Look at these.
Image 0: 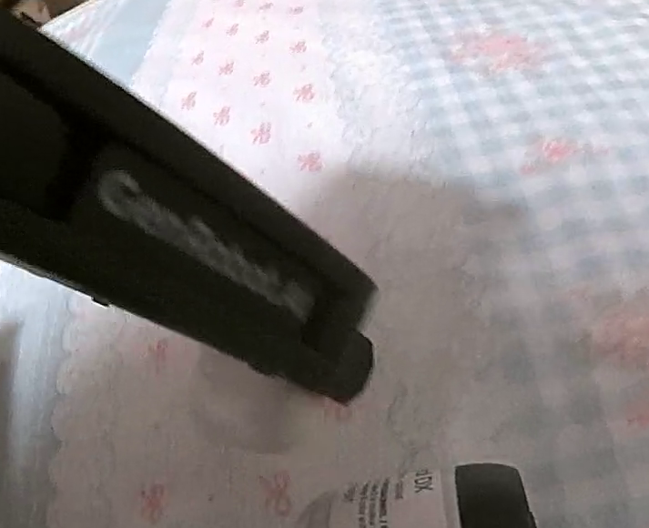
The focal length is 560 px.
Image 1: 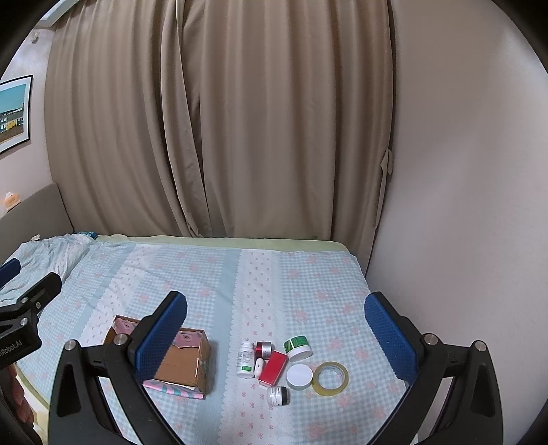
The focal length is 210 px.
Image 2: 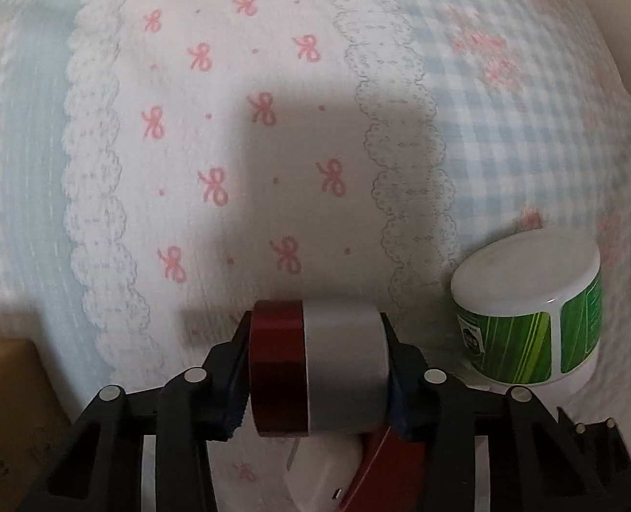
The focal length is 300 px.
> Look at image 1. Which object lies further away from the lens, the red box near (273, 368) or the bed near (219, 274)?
The more distant is the bed.
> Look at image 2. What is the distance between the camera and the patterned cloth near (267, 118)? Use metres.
I'd say 0.098 m.
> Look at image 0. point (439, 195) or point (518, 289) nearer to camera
That would be point (518, 289).
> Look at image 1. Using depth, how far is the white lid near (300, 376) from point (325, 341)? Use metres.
Around 0.151 m.
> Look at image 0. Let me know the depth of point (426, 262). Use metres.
About 0.203 m.
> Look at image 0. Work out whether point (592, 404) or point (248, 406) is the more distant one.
That's point (248, 406).
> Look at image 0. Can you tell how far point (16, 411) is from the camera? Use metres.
Roughly 0.224 m from the viewpoint.
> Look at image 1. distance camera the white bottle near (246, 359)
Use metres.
Approximately 0.493 m.
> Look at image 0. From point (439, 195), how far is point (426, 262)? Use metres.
The distance is about 0.034 m.
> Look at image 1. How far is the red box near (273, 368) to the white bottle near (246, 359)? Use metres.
Just about 0.078 m.
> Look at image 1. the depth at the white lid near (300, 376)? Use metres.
It's about 0.457 m away.
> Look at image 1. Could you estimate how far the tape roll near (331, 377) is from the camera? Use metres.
0.466 m.
